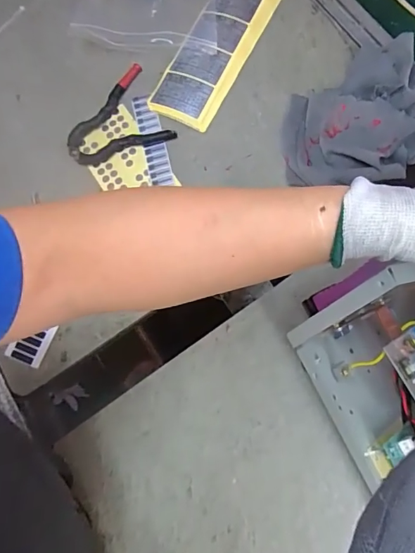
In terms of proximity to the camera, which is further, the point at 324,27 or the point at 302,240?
the point at 324,27

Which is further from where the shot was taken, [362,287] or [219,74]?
[219,74]

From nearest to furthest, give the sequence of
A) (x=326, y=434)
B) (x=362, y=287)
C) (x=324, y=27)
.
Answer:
(x=362, y=287), (x=326, y=434), (x=324, y=27)

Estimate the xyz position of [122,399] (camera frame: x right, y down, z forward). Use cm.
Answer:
(-9.0, 13.1, 53.4)

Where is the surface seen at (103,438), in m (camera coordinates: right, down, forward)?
(-0.105, 0.168, 0.525)

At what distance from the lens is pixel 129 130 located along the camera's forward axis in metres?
0.580

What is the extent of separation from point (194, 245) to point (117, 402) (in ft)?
1.065

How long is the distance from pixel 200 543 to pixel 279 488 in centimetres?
9.4

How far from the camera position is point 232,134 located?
0.556 m

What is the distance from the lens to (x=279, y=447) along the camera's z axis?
491 millimetres

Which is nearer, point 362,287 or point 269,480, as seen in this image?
point 362,287

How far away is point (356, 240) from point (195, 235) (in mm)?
94

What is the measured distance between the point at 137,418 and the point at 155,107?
38.0 centimetres

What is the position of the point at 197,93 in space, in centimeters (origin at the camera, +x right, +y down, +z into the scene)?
(-1.2, -24.6, 56.2)

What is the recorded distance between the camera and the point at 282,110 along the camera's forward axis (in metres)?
0.544

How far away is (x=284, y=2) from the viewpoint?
0.578 metres

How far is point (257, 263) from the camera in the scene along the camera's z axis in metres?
0.264

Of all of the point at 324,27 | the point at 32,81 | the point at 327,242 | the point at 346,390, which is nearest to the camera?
the point at 327,242

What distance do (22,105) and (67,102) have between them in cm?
6.8

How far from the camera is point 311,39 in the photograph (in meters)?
0.559

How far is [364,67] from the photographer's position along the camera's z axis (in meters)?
0.506

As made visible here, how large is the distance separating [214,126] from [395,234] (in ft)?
1.268

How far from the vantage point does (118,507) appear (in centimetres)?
50.9
